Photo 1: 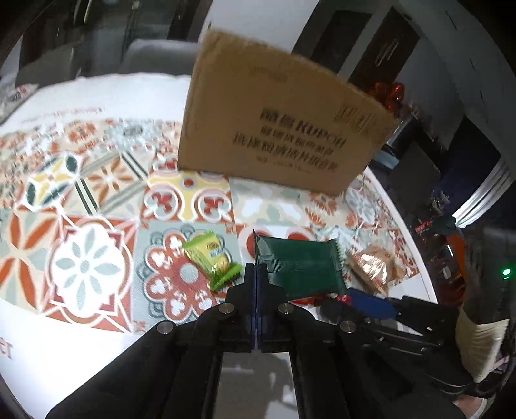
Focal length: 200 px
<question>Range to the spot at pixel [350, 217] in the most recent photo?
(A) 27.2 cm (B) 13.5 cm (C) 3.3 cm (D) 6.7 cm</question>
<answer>(A)</answer>
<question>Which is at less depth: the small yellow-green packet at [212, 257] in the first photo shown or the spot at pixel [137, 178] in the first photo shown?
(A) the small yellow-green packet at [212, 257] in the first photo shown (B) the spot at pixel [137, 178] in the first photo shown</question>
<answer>(A)</answer>
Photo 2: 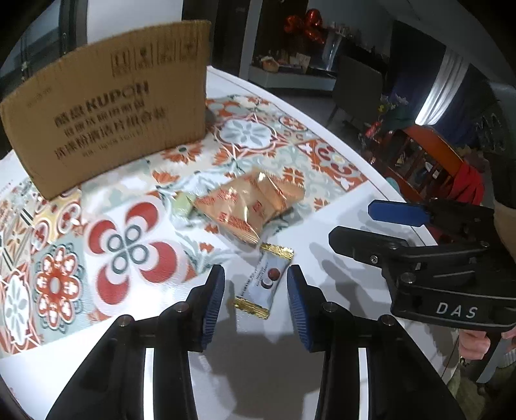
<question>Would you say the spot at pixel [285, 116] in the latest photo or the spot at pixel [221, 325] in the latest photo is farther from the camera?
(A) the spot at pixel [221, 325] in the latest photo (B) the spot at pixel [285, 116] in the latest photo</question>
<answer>(B)</answer>
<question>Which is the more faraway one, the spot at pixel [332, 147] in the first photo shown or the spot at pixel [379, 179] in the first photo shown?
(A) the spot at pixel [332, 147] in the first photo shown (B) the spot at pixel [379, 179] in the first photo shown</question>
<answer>(B)</answer>
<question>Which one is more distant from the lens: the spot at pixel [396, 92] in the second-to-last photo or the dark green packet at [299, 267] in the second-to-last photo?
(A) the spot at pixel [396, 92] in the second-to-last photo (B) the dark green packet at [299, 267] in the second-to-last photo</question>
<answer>(A)</answer>
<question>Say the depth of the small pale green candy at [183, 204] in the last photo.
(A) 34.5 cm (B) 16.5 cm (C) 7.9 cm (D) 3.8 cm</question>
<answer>(B)</answer>
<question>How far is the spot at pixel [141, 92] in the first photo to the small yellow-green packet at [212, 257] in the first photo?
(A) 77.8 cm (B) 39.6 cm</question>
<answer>(B)</answer>
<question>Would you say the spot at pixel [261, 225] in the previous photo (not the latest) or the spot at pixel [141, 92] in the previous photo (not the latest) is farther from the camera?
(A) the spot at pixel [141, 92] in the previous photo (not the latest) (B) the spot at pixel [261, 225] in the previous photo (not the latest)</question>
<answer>(A)</answer>
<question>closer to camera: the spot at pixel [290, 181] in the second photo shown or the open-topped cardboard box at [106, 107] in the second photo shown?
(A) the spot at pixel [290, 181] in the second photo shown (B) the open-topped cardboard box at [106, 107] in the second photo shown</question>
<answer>(B)</answer>
